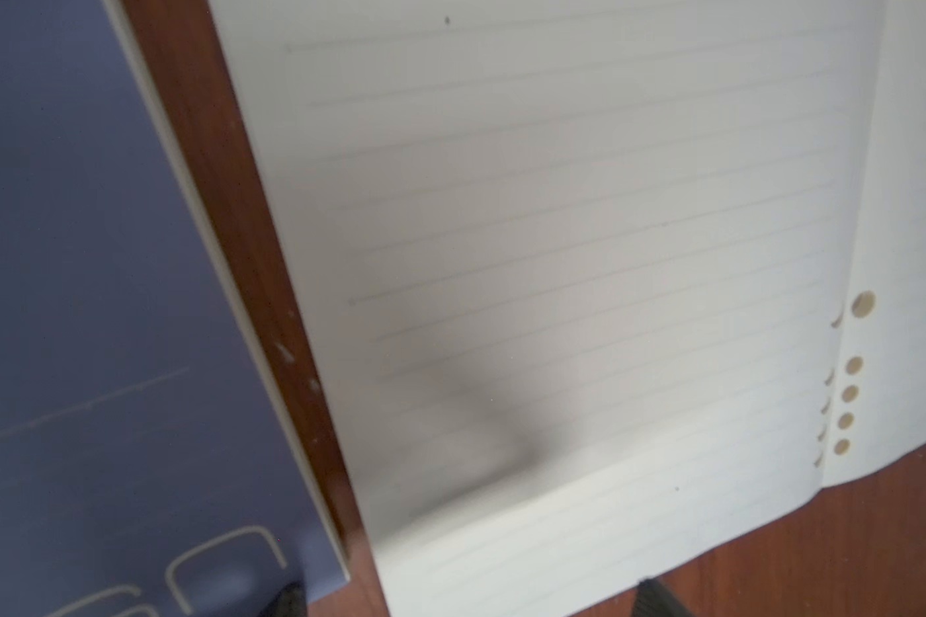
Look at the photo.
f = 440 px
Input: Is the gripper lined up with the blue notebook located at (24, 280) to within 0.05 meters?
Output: No
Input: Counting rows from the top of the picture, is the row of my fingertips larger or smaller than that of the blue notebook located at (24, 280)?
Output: Larger
